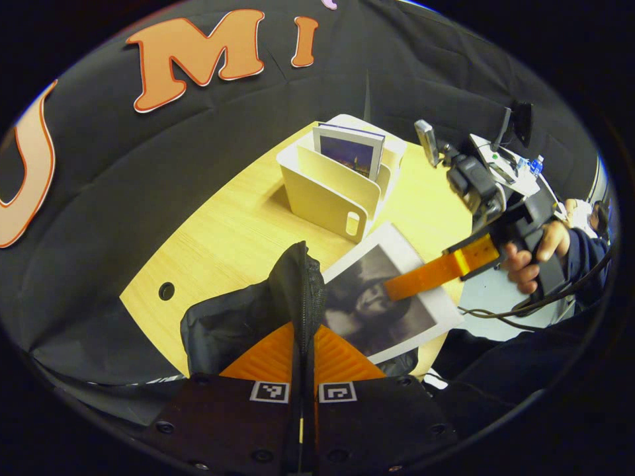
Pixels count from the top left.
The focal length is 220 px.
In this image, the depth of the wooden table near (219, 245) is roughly 55 centimeters.
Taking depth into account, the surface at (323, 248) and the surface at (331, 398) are 48 centimeters apart.
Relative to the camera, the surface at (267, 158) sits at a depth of 76 centimeters.
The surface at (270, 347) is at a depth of 10 centimeters.
